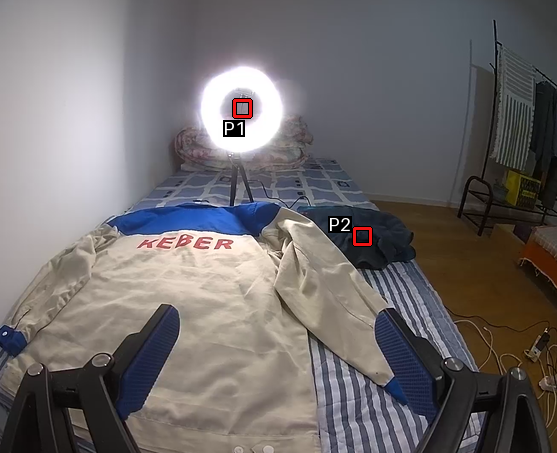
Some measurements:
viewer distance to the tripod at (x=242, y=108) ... 41.5 in
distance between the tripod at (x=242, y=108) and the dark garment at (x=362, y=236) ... 30.0 in
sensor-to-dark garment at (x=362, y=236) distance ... 26.7 in
